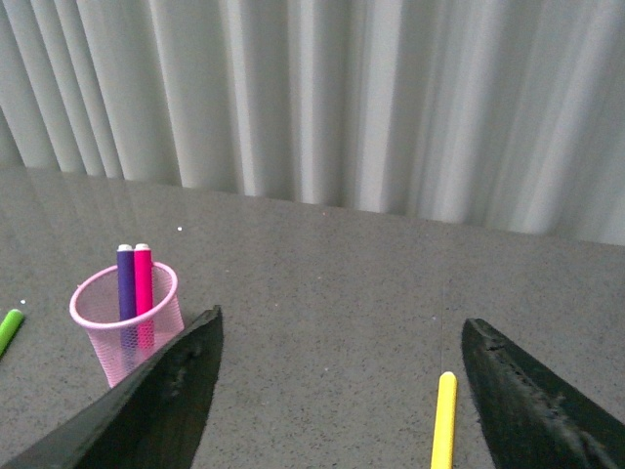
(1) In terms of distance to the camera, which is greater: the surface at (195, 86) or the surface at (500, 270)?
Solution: the surface at (195, 86)
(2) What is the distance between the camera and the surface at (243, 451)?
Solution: ~31.3 cm
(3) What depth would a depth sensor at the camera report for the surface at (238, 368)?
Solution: ~38.4 cm
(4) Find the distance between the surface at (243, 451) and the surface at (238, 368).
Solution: ~8.5 cm
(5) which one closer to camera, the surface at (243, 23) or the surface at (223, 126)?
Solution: the surface at (243, 23)
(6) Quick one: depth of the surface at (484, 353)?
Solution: ~8.5 cm
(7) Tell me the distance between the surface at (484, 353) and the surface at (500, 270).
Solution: ~49.5 cm
